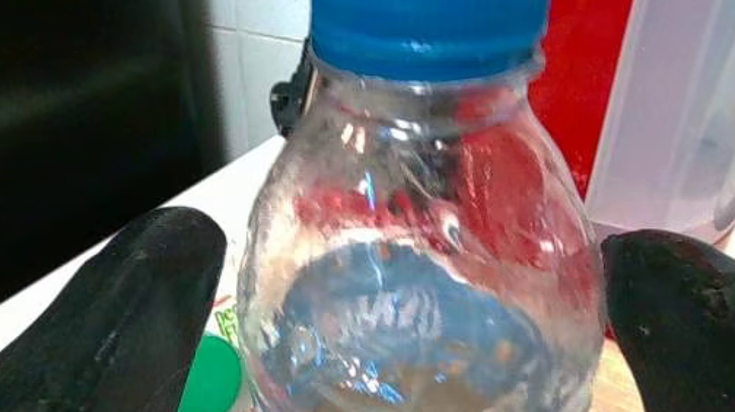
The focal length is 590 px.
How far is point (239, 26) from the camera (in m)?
0.547
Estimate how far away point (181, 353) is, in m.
0.085
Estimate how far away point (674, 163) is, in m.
0.213
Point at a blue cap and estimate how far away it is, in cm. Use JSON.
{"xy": [409, 8], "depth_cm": 6.9}
